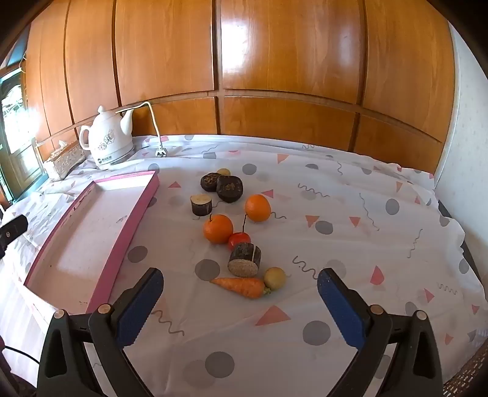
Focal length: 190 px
- Who's farther from the camera here, the patterned tablecloth located at column 366, row 244 or the carrot located at column 239, row 286? Reply in plain English.
- Of the patterned tablecloth located at column 366, row 244 and the carrot located at column 239, row 286, the one with the larger depth is the patterned tablecloth.
- I need the width of the yellow fruit located at column 274, row 278. Reply in plain English.
- The span of the yellow fruit located at column 274, row 278 from edge to edge is 26 mm.
- What's the range from the camera to the red cherry located at column 239, row 239? Reply in plain English.
- As far as I can tell, the red cherry located at column 239, row 239 is 232 mm from the camera.
- I'd like the distance from the camera to the yellow fruit located at column 274, row 278. Reply in plain English.
- Seen from the camera, the yellow fruit located at column 274, row 278 lies at a depth of 191 mm.
